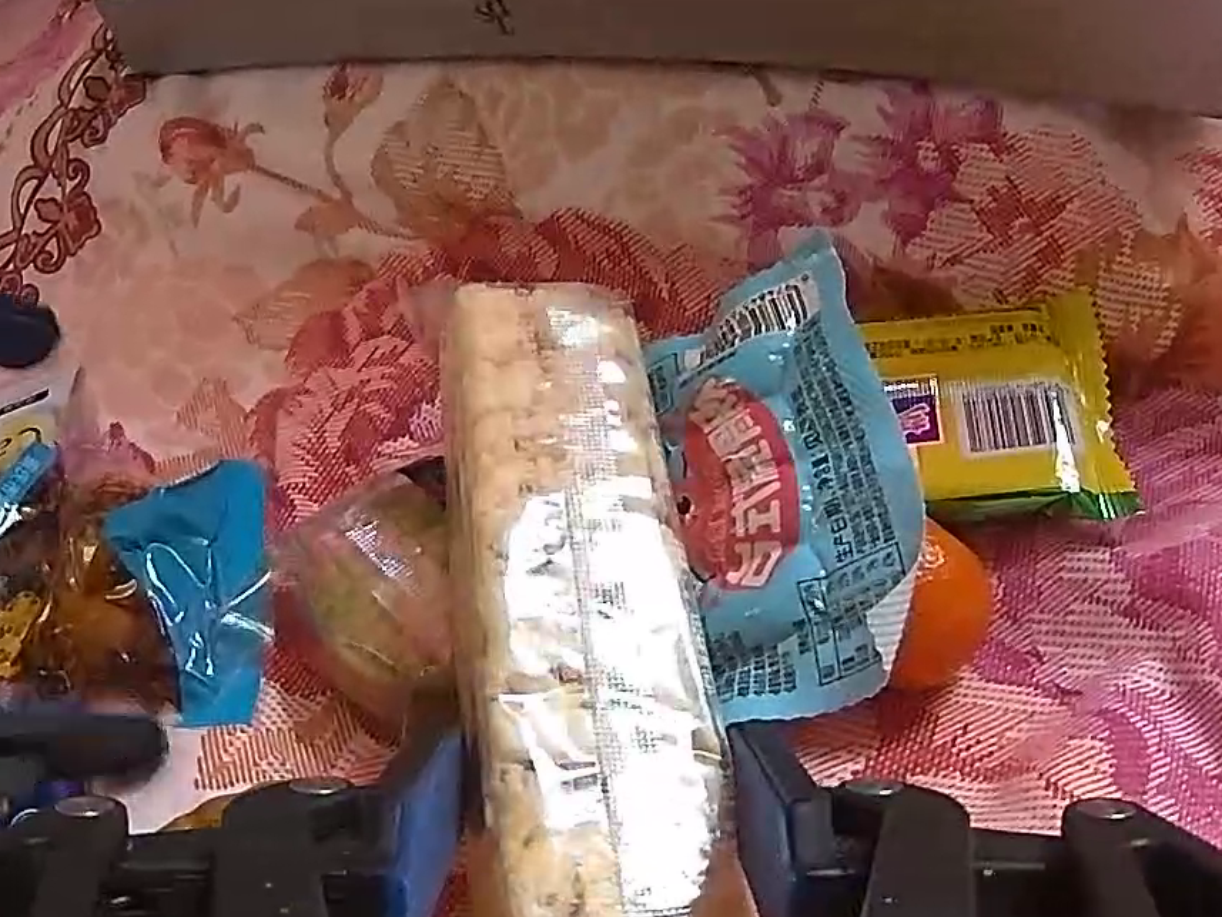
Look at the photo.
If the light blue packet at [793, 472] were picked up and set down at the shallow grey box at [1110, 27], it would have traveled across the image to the right.
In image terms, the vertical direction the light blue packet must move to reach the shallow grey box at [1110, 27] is up.
